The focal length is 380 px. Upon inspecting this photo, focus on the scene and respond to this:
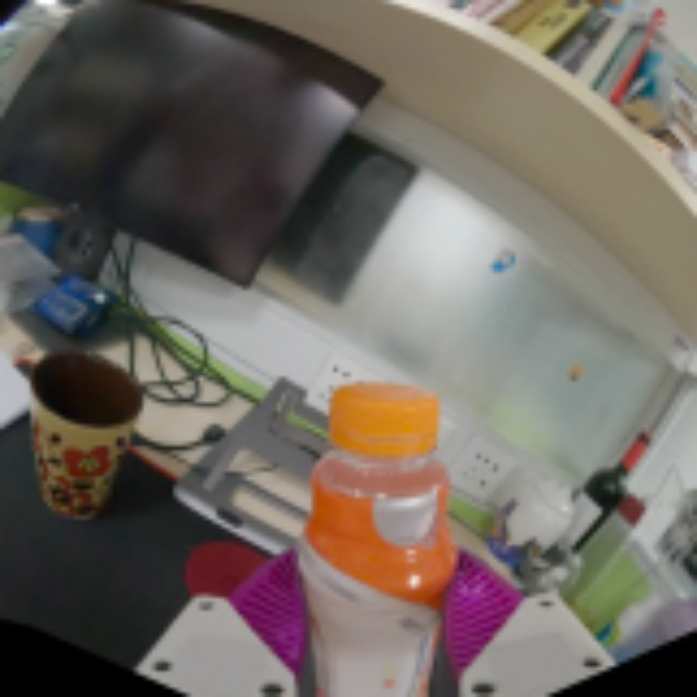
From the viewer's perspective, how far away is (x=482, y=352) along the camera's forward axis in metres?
0.507

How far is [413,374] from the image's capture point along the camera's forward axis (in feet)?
1.713

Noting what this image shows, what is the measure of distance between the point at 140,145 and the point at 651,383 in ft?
2.724

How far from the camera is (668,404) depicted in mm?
457

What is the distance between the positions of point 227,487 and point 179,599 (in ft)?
0.464

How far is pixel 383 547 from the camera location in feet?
0.303

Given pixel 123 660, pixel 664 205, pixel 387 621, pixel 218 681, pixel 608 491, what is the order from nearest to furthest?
pixel 218 681 → pixel 387 621 → pixel 123 660 → pixel 664 205 → pixel 608 491

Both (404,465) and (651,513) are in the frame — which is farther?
(651,513)

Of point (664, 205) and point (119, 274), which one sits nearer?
point (664, 205)

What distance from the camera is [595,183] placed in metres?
0.317

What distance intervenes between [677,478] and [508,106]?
1.560 feet

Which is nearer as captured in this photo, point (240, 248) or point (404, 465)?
point (404, 465)

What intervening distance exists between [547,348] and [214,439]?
0.464m

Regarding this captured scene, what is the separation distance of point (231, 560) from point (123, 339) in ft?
1.181

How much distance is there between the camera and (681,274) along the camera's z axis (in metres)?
0.315

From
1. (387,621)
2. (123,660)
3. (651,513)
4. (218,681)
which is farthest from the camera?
(651,513)

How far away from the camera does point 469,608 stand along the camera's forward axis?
0.278 ft

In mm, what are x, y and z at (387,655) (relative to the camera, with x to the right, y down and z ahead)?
(11, 99, 92)

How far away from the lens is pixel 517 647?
60 mm

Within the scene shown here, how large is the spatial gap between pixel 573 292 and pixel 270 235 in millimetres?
421

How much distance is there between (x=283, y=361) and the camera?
0.527 m

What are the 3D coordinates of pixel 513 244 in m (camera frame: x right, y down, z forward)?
(0.222, -0.148, 0.473)

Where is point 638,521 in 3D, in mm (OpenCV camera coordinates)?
(375, 212, 339)
